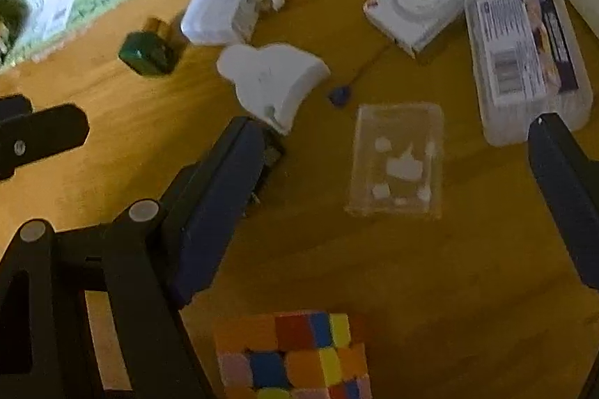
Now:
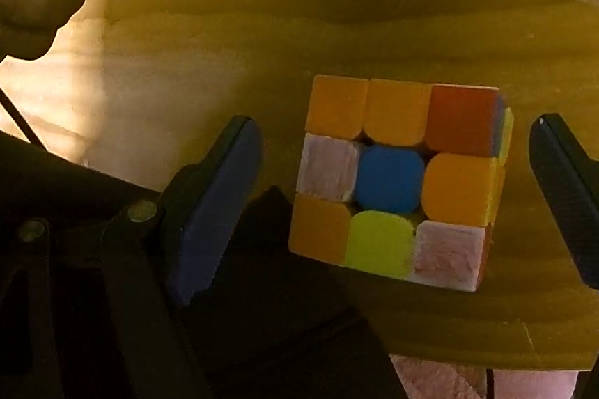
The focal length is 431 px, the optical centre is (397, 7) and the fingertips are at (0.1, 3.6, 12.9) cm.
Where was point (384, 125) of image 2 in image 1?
[258, 340]
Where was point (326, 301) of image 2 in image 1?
out of view
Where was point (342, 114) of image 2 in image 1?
[232, 337]
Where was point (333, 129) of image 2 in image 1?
[230, 348]
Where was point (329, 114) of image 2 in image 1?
[225, 340]
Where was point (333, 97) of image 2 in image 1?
[220, 332]
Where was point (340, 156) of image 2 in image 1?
[239, 363]
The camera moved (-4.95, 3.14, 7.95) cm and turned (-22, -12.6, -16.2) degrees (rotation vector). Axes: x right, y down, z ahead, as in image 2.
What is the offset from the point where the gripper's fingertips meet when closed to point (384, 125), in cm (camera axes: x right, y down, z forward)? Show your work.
Match in image 1: (258, 340)
Lens distortion: too large to triangulate
Depth by eye ~ 11.1 cm
Right of the camera = (x - centre x) * depth / focal length = (384 - 397) * 11.1 / 431 = -0.3 cm
Down from the camera = (y - centre y) * depth / focal length = (125 - 7) * 11.1 / 431 = 3.0 cm
Offset = (right, down, depth) - fingertips = (-0.3, 3.0, 11.1) - (0.1, 3.6, 12.9) = (-0.4, -0.6, -1.8) cm
Is that point where the fingertips would close? yes
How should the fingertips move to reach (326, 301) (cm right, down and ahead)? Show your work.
Match in image 1: out of view, so can't triangulate
Depth by eye ~ 13.4 cm
Right of the camera ~ -2.7 cm
Down from the camera ~ 11.2 cm
Offset = (right, down, depth) - fingertips = (-2.7, 11.2, 13.4) - (0.1, 3.6, 12.9) = (-2.8, 7.6, 0.5) cm
Is that point where the fingertips would close? no
